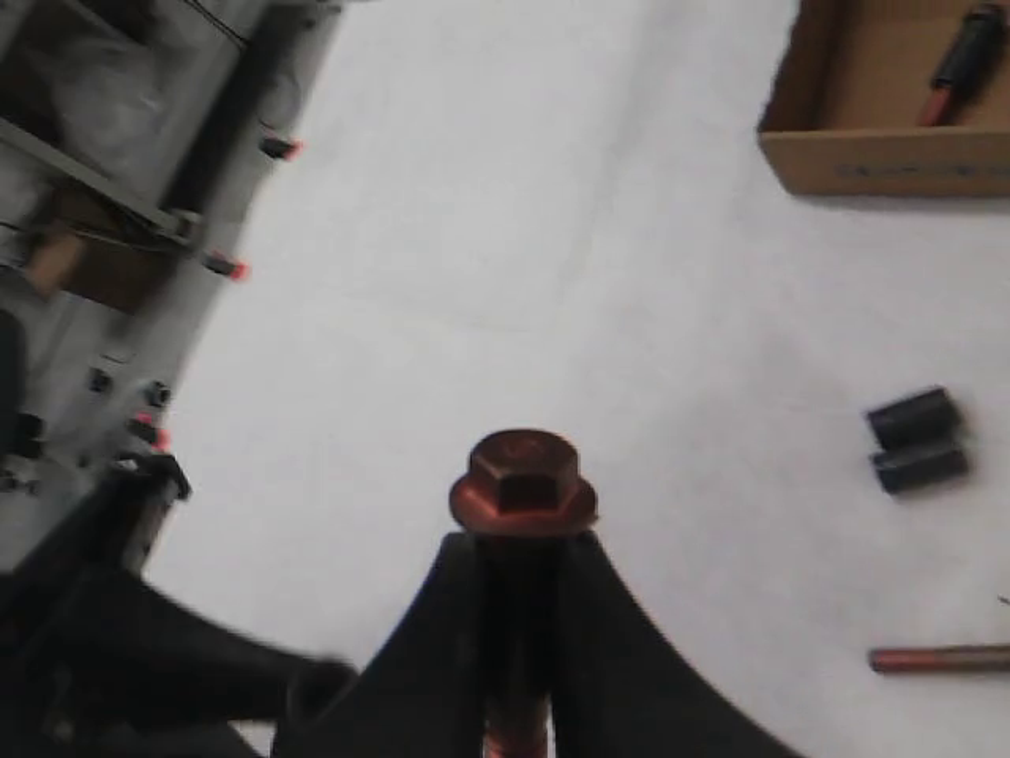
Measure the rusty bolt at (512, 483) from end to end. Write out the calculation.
True span ≈ 1.8 cm
Endpoints: (456, 483), (586, 483)
Apparent span = 586 - 456 = 130 px
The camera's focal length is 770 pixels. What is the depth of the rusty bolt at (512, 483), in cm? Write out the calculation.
Depth = focal length · true span / apparent span = 770 · 1.8 / 130 = 10.7 cm
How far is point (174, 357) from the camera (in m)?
2.341
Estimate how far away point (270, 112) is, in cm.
258.8
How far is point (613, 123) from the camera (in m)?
0.524
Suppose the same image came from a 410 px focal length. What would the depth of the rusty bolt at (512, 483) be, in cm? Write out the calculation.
Depth = focal length · true span / apparent span = 410 · 1.8 / 130 = 5.7 cm
